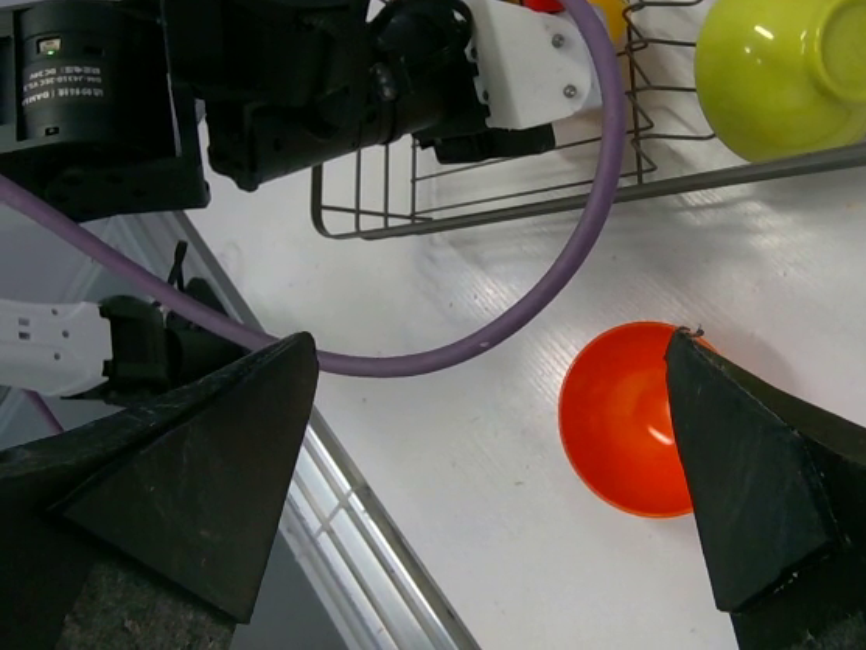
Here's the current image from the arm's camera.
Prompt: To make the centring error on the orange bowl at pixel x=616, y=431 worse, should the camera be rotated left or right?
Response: Left

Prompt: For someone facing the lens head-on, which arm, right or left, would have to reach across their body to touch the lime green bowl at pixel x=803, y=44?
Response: Right

